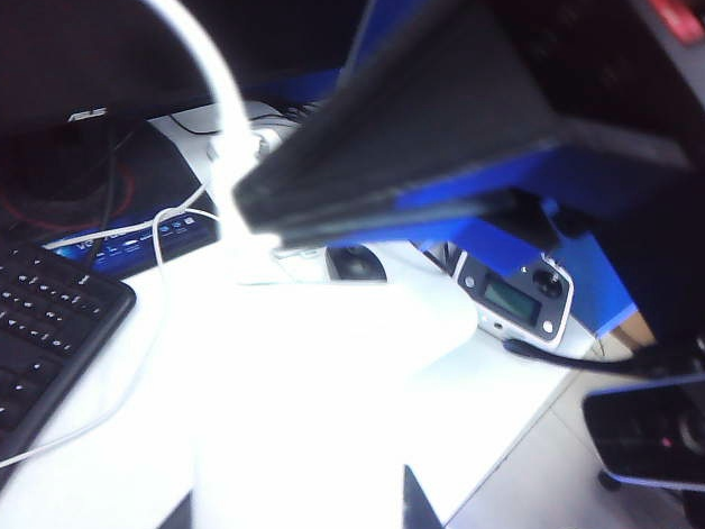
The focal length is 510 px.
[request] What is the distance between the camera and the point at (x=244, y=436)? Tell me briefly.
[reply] About 8.9 centimetres from the camera.
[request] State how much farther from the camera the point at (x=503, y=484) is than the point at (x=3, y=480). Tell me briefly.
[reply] 100.8 centimetres.
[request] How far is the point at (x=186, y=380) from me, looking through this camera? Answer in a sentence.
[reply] That's 45.7 centimetres.
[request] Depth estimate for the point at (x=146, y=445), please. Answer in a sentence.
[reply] The camera is 41.7 centimetres from the point at (x=146, y=445).
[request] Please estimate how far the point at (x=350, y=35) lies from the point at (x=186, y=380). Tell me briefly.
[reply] About 41.6 centimetres.
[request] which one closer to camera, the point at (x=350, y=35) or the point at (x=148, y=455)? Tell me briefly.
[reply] Should be the point at (x=148, y=455).
